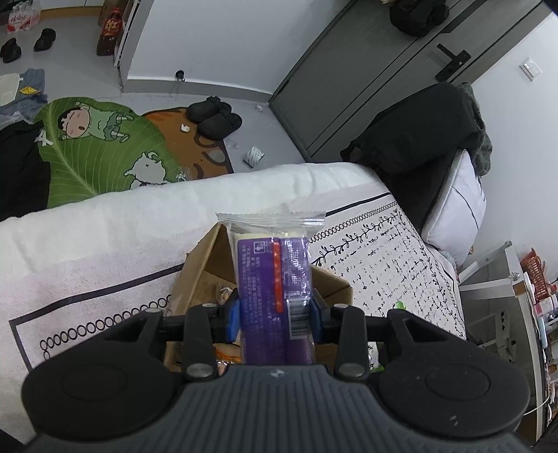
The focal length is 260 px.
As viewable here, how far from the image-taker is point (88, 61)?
2.748ft

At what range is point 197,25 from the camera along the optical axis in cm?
79.4

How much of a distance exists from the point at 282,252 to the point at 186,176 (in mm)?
837

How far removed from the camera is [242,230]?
0.136 meters

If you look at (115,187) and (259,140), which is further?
(259,140)

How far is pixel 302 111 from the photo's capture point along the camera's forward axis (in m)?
1.324

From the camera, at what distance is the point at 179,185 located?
0.316 m

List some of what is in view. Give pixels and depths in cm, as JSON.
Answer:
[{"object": "green cartoon rug", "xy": [94, 150], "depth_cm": 69.7}, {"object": "purple snack packet", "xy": [272, 278], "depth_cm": 12.6}, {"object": "open cardboard box", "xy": [198, 275], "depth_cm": 18.4}]

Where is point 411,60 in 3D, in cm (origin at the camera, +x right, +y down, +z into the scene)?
(59.3, -75.9, 84.2)

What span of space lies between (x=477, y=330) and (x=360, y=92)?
1.178 metres

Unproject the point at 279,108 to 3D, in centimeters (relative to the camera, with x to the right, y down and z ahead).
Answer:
(2.0, -74.5, 142.9)

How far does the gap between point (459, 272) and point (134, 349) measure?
3.578ft

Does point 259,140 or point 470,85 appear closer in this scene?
point 470,85

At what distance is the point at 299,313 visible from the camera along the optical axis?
12.3cm

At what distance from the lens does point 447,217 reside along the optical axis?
0.563 meters

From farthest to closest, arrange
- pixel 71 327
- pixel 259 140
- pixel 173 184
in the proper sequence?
pixel 259 140 > pixel 173 184 > pixel 71 327

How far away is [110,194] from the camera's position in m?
0.257

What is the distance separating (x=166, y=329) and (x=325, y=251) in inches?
13.04
